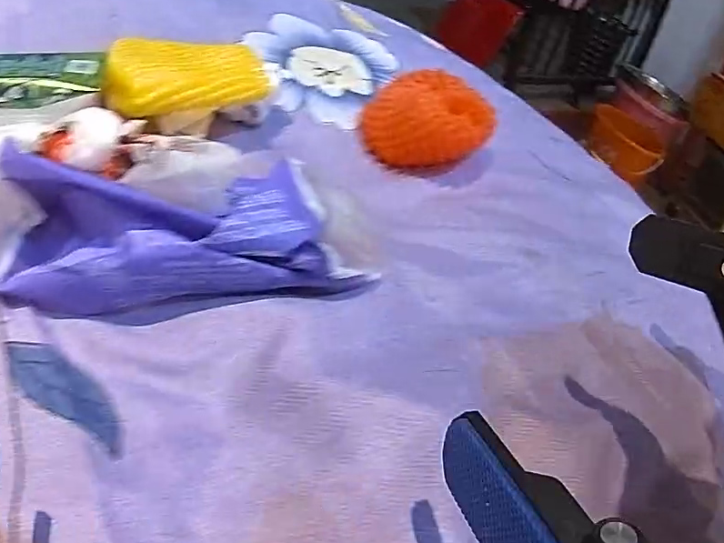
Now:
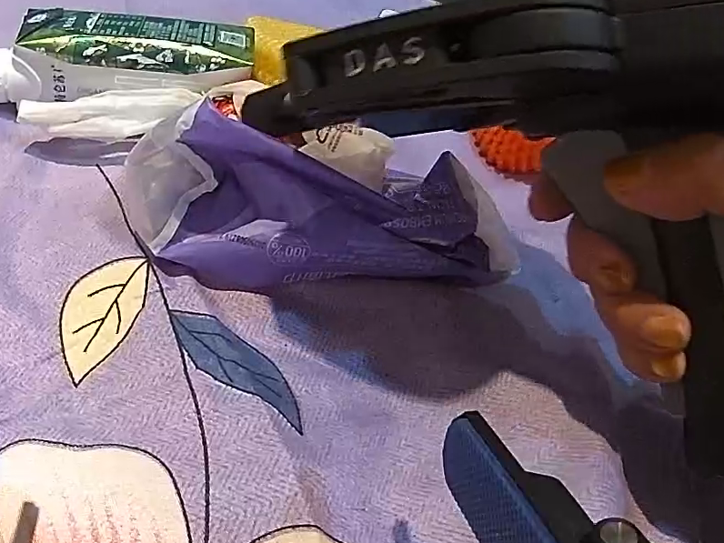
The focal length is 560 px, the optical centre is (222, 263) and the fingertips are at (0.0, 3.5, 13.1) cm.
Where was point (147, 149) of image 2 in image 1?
out of view
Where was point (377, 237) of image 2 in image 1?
[199, 255]
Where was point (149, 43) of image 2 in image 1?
out of view
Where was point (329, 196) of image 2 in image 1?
[149, 218]
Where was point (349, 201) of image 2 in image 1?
[167, 221]
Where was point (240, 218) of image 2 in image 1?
[66, 248]
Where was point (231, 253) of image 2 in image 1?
[58, 282]
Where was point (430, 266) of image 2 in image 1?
[267, 279]
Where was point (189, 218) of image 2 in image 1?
[24, 251]
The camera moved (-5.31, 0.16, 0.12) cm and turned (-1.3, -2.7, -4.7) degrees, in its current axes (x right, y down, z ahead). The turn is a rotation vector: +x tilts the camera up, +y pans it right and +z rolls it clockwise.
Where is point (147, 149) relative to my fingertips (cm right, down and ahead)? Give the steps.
Match in image 1: out of view, so can't triangulate
Depth ~ 18.9 cm
Right of the camera = (x - centre x) * depth / focal length = (147 - 222) * 18.9 / 560 = -2.5 cm
Down from the camera = (y - centre y) * depth / focal length = (149 - 263) * 18.9 / 560 = -3.8 cm
From the fingertips = (right, down, depth) - fingertips = (-2.5, -3.8, 18.9) - (0.0, 3.5, 13.1) = (-2.5, -7.3, 5.8) cm
Would the fingertips close on that exact spot? no
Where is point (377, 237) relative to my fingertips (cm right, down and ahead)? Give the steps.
Match in image 1: (199, 255)
Lens distortion: small
Corrected for the turn = (199, 255) rotated by (1.3, 2.7, 4.7) degrees = (227, 242)
Parallax in x = 227 - 377 = -150 px
Pixels from centre = 227 - 222 = 5 px
Depth = (focal length * move right - pixels from centre * move ahead) / parallax = (560 * (-5.31) - 5 * 0.12) / (-150) = (-2973.6 - 0.6) / (-150) = -2974.2 / (-150) = 19.8 cm
Right of the camera = (x - centre x) * depth / focal length = (377 - 222) * 19.8 / 560 = 5.5 cm
Down from the camera = (y - centre y) * depth / focal length = (237 - 263) * 19.8 / 560 = -0.9 cm
From the fingertips = (right, down, depth) - fingertips = (5.5, -0.9, 19.8) - (0.0, 3.5, 13.1) = (5.5, -4.4, 6.7) cm
Would the fingertips close on that exact spot? no
